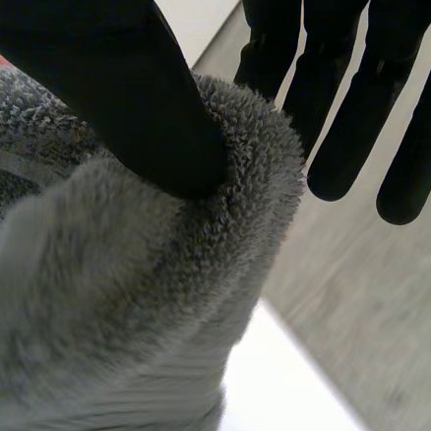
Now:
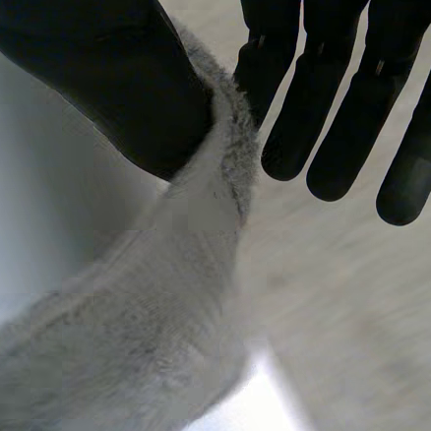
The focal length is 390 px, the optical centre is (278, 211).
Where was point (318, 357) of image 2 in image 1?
out of view
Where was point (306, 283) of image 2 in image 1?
[422, 401]
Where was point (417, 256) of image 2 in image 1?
out of view
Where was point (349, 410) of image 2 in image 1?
out of view
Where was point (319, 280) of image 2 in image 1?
out of view
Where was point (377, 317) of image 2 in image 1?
out of view
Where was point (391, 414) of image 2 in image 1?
out of view
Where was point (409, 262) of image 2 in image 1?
out of view
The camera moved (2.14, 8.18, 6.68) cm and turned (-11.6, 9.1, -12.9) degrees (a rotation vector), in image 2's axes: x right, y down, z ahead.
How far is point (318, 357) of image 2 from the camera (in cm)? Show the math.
In image 1: out of view, so can't triangulate
Estimated depth ≈ 54.8 cm
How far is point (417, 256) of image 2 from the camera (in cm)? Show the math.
In image 1: out of view, so can't triangulate
Estimated depth ≈ 51.4 cm
